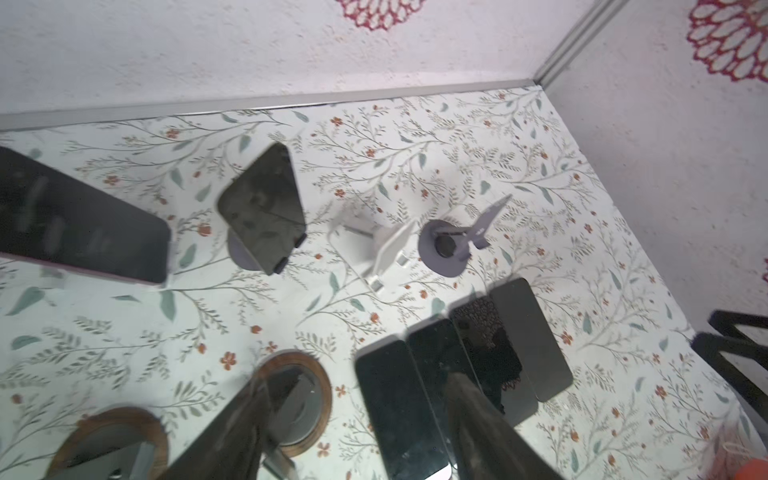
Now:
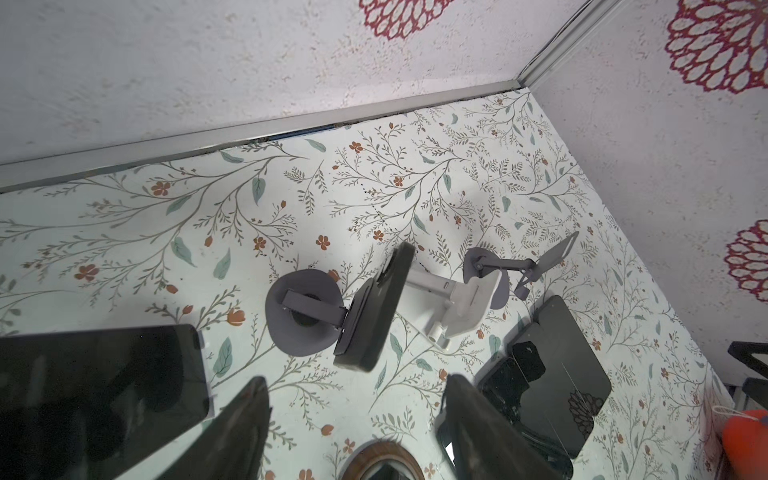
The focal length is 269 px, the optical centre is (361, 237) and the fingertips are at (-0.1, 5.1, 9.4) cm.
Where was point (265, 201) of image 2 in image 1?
[248, 153]
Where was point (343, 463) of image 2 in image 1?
[262, 358]
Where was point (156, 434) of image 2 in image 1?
[112, 265]
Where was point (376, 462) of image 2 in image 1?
[289, 363]
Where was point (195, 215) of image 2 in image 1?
[192, 154]
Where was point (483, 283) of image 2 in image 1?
[402, 225]
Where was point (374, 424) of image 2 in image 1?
[298, 337]
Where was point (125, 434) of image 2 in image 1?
[88, 249]
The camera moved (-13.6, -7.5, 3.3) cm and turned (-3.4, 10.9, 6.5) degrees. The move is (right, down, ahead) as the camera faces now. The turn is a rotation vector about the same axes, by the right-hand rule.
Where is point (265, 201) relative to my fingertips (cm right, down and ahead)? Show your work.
Same point in image 1: (248, 153)
Lens distortion: small
Corrected for the turn = (248, 153) rotated by (3.4, -10.9, -6.5) degrees = (167, 143)
Disparity in x = 167 - 265 = -98 px
Pixels from centre = 167 - 361 = -194 px
Depth = (focal length * move right - pixels from centre * move ahead) / disparity = (269 * (-13.6) - (-194) * 3.3) / (-98) = (-3658.4 - (-640.2)) / (-98) = -3018.2 / (-98) = 30.8 cm
Right of the camera: about -10.9 cm
Down from the camera: about -3.8 cm
Offset = (right, down, depth) - fingertips = (-10.9, -3.8, 30.8) - (-0.1, 5.1, 9.4) = (-10.8, -8.9, 21.4) cm
Between the fingers? no
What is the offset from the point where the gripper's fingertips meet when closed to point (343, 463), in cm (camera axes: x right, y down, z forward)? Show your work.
Same point in image 1: (262, 358)
Lens distortion: small
Corrected for the turn = (262, 358) rotated by (3.4, -10.9, -6.5) degrees = (218, 363)
Disparity in x = 218 - 343 = -125 px
Pixels from centre = 218 - 361 = -143 px
Depth = (focal length * move right - pixels from centre * move ahead) / disparity = (269 * (-13.6) - (-143) * 3.3) / (-125) = (-3658.4 - (-471.9)) / (-125) = -3186.5 / (-125) = 25.5 cm
Right of the camera: about -1.7 cm
Down from the camera: about 20.1 cm
Offset = (right, down, depth) - fingertips = (-1.7, 20.1, 25.5) - (-0.1, 5.1, 9.4) = (-1.6, 15.0, 16.1) cm
Between the fingers? no
